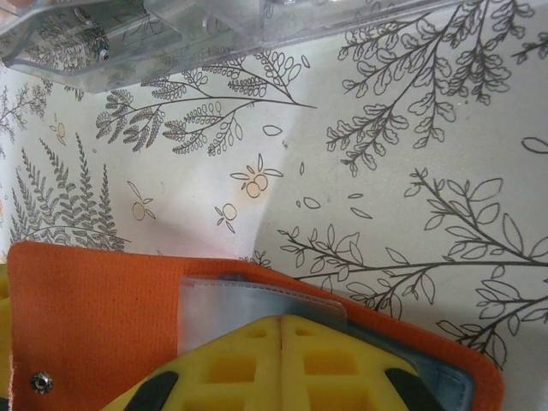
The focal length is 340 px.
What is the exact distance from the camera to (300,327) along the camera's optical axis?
0.082 metres

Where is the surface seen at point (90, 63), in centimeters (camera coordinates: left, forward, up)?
(8.2, 14.6, 6.2)

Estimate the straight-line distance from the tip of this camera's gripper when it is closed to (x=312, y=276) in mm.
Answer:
18

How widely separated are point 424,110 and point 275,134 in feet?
0.130

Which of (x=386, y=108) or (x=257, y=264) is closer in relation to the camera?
(x=386, y=108)

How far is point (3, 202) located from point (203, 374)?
0.831ft

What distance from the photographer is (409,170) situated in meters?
0.075

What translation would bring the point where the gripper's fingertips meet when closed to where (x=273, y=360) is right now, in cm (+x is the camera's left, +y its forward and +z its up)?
(0.2, -2.6, 0.4)

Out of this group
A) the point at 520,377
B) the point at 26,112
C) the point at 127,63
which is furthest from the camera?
the point at 26,112

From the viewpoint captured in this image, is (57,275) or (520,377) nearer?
(520,377)

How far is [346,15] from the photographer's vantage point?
0.078m

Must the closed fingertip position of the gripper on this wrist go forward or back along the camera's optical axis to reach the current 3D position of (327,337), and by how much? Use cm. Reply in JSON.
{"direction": "back", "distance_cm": 1.8}

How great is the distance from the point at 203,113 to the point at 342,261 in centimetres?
6.5

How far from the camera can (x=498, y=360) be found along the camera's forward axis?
7.0 centimetres

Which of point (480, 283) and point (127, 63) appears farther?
point (127, 63)

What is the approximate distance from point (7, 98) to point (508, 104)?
26.0cm

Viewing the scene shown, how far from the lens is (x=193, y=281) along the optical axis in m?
0.101

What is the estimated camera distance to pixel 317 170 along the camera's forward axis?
89 mm

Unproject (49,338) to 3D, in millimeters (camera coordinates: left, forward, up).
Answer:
(74, 107, -43)

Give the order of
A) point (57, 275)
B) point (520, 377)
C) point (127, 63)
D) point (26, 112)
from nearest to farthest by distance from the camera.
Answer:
point (520, 377)
point (57, 275)
point (127, 63)
point (26, 112)

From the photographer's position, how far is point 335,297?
0.296ft

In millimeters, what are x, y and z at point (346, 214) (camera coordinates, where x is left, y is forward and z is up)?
(-18, 86, -2)

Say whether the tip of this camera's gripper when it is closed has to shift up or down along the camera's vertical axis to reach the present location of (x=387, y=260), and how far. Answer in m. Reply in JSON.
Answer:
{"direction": "up", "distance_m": 0.022}

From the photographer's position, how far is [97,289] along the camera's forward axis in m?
0.104

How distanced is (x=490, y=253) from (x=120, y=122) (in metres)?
0.137

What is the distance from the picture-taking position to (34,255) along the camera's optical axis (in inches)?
4.11
